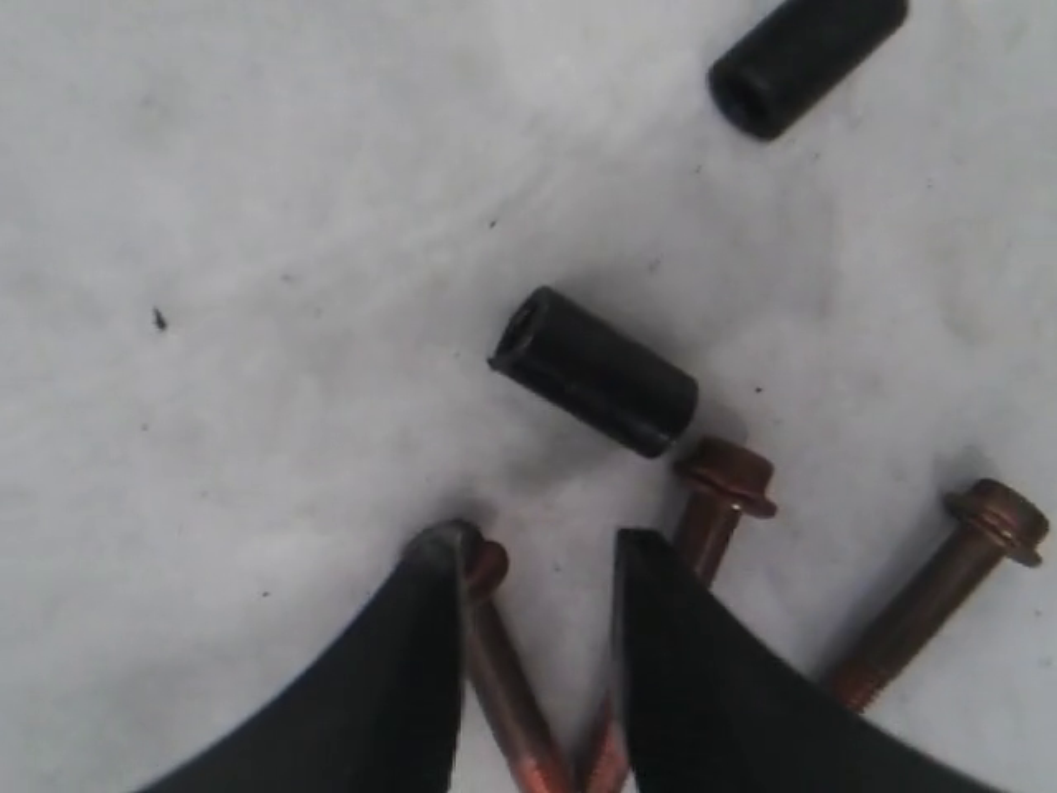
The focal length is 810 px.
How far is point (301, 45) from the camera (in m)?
0.154
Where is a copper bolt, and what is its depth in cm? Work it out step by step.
Position in the image: (1000, 524)
Opposite edges: (851, 648), (1027, 501)
Size in pixels = √((1027 − 851)² + (648 − 501)²) = 229 px
Physical size ≈ 5.0 cm
Depth = focal length × physical size ÷ size in pixels = 810 × 5.0 ÷ 229 = 17.7 cm
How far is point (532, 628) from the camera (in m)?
0.174
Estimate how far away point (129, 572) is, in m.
0.154
